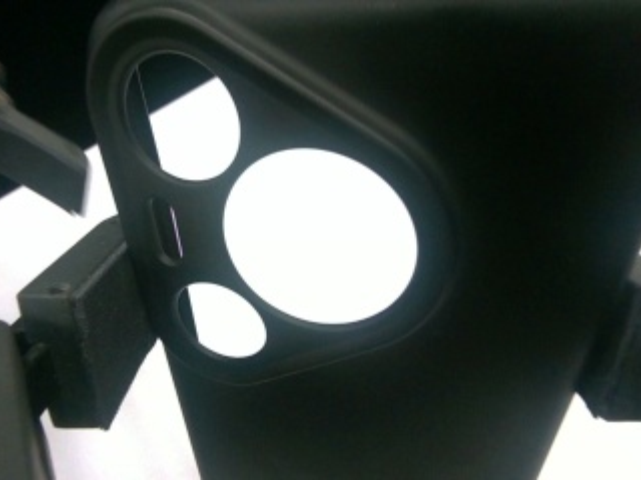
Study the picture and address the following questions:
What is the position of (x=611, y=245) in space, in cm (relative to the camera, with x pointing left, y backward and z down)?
(-4.4, -6.7, 0.1)

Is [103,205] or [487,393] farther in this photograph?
[103,205]

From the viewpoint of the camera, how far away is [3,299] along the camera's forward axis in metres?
0.34

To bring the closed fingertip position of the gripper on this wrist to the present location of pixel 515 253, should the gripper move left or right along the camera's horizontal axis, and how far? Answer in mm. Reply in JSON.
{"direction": "right", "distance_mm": 26}

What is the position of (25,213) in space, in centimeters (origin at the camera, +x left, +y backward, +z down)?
(28.1, -40.2, -2.6)

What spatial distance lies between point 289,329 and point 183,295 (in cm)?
2.3

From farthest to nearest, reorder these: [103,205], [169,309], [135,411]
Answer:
[103,205]
[135,411]
[169,309]

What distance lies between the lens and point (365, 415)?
0.286 ft

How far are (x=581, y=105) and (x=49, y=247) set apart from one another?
0.41m

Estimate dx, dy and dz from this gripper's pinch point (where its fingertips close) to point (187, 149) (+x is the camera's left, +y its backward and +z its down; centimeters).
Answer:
(13.6, -31.1, -9.6)

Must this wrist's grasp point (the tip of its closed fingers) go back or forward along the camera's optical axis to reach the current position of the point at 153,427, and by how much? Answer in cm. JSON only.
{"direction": "forward", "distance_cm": 13.3}

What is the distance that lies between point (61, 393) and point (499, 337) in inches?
3.05

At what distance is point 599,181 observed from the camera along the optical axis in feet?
0.20

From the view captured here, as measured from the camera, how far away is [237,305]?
29.2cm

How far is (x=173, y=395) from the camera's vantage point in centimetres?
25.6

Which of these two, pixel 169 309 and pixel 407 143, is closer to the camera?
pixel 407 143

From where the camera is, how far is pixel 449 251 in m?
0.07

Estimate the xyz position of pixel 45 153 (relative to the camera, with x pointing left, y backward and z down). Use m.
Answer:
(0.097, -0.148, -0.031)

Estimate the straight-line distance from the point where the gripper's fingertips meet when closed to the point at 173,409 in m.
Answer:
0.19

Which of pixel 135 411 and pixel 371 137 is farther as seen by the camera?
pixel 135 411

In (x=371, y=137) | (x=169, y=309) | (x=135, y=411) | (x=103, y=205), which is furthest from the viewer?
(x=103, y=205)

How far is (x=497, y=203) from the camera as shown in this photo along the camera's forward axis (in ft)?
0.21

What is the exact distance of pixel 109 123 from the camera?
0.07 m

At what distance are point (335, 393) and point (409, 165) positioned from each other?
0.155 feet

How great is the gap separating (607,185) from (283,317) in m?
0.06

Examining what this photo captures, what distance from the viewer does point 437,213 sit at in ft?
0.22

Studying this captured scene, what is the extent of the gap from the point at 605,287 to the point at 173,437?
236mm
